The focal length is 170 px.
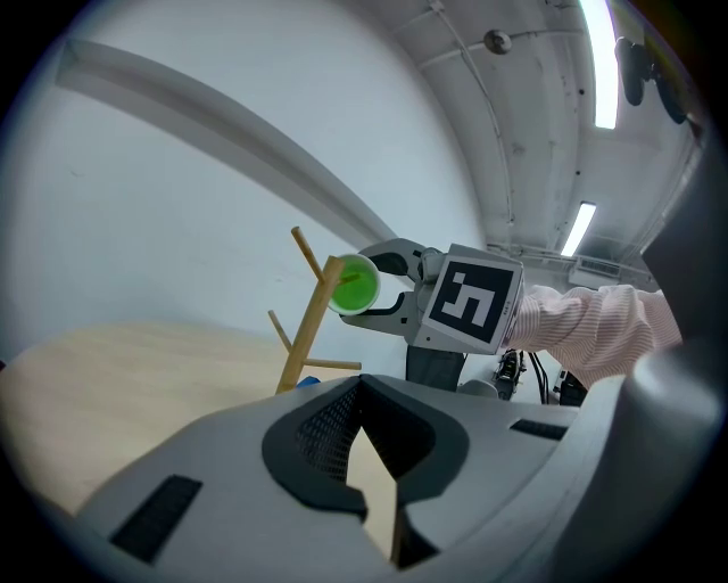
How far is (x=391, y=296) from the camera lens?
125.8cm

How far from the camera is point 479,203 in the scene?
2127 millimetres

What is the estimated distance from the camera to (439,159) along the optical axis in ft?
3.83

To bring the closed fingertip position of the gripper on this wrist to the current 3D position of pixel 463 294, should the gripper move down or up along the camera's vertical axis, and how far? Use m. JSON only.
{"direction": "up", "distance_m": 0.047}

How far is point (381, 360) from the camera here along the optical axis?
1350 millimetres

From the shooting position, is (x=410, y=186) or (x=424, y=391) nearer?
(x=424, y=391)

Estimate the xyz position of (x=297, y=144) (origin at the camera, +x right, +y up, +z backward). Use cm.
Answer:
(-22.4, 50.3, -48.6)

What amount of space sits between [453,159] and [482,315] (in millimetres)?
1962

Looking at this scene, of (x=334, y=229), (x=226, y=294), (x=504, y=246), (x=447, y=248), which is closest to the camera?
(x=226, y=294)

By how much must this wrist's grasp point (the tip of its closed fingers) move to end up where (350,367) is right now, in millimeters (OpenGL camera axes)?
(-18, -28, -52)

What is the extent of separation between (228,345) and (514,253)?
13.636ft

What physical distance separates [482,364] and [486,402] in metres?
3.74

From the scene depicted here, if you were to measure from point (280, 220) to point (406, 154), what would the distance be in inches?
33.41

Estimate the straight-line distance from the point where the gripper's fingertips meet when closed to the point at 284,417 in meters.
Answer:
0.07

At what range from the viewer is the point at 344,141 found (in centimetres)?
60.3

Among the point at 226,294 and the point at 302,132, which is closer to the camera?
the point at 302,132

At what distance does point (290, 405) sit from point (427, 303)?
0.14 metres

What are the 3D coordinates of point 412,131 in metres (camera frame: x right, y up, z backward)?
(0.343, 1.025, -0.884)

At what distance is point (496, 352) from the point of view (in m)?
0.09

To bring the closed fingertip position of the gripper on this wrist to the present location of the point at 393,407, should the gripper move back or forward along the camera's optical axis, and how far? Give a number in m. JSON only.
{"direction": "back", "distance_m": 0.037}

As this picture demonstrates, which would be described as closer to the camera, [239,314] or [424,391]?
[424,391]

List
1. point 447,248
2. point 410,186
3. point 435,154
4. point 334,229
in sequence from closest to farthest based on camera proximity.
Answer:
point 334,229, point 410,186, point 435,154, point 447,248

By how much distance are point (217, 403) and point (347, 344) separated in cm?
84.5

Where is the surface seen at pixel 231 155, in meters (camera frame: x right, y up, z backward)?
(-0.487, 0.493, -0.460)

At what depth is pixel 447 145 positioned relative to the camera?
4.058 ft

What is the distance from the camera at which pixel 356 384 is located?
0.313ft

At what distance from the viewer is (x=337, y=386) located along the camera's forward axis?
9.1 cm
